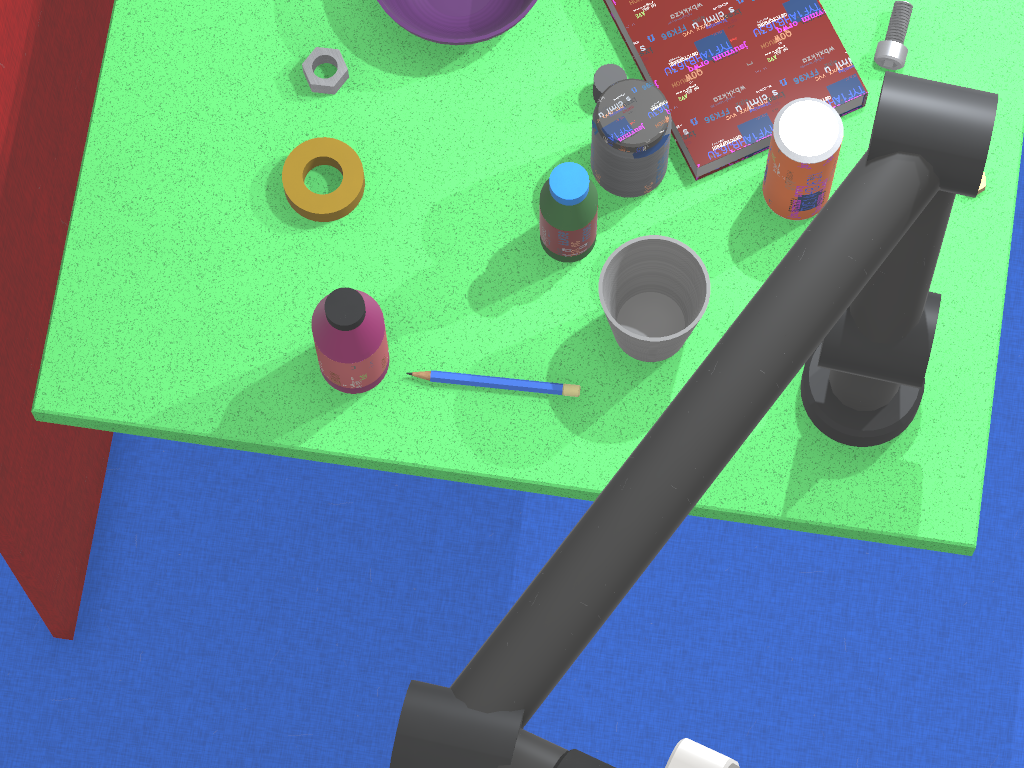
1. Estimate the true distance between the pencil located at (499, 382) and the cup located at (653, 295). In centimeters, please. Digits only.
14
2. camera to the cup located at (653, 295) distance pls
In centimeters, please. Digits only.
261
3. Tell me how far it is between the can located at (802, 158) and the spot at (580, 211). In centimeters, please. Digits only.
17
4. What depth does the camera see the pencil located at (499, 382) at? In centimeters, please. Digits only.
259
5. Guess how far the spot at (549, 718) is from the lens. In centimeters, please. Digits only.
335
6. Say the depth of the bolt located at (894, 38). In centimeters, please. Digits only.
266
